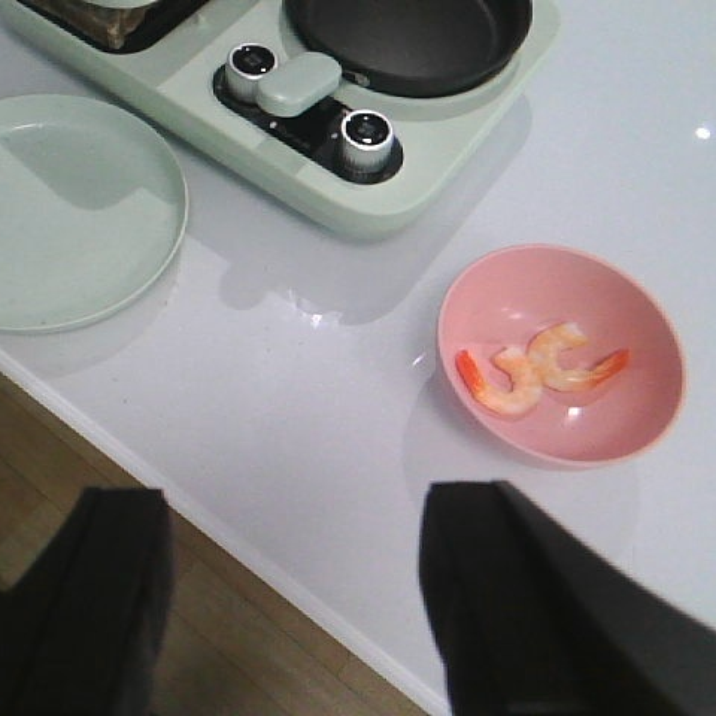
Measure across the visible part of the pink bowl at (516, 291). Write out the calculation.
Real span ≈ 13.1 cm
Edge pixels: (448, 291), (672, 419)
Span in pixels = sqrt((672 - 448)^2 + (419 - 291)^2) = 258 px
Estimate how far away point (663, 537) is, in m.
0.410
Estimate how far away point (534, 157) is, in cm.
53.5
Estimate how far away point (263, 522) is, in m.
0.398
